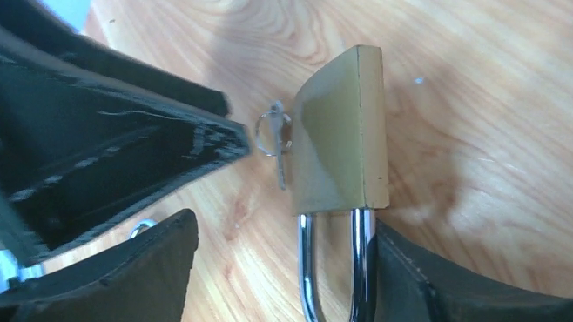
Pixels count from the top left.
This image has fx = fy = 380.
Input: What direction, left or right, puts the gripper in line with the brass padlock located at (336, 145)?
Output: With respect to the fingers, the brass padlock located at (336, 145) is located on the right.
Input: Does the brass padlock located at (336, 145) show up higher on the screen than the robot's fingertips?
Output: Yes.
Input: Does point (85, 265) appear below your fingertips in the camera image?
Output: Yes.
